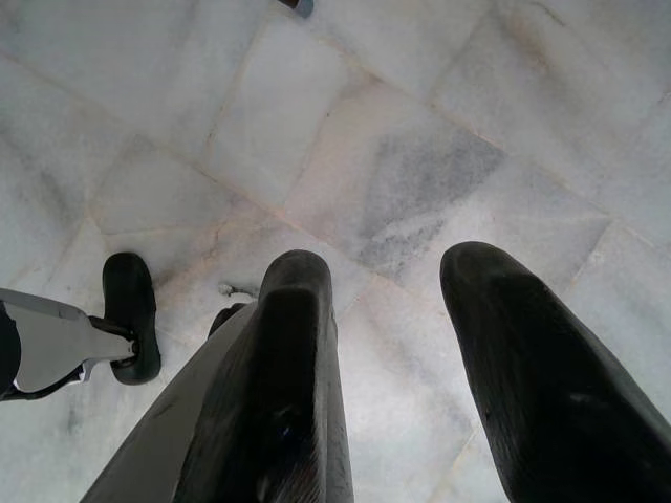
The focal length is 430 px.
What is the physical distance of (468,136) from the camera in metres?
0.614

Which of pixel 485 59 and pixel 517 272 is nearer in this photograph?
pixel 517 272

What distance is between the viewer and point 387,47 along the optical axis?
2.034 ft

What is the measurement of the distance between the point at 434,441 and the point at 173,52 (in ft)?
2.264

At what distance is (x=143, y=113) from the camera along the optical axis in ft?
2.048

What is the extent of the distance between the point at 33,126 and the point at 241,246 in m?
0.361

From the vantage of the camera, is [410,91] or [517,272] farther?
[410,91]

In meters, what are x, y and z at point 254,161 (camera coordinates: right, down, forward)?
(-0.117, -0.122, 0.614)

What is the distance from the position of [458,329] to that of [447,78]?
0.604 metres

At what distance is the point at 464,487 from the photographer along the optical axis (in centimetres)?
63.1

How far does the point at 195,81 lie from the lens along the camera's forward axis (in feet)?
2.038

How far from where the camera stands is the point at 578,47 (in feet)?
2.022

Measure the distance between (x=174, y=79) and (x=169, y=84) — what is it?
0.011 m

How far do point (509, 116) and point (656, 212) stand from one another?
26.1cm

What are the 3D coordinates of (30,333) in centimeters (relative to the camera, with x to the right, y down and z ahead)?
(-25.6, 7.3, 35.6)

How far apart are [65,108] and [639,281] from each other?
88.7 centimetres

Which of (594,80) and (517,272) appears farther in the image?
(594,80)

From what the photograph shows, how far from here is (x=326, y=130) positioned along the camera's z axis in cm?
61.6

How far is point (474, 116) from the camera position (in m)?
0.614

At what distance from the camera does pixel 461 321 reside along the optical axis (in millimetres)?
88

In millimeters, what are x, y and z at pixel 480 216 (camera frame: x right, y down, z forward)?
(212, -44, 617)
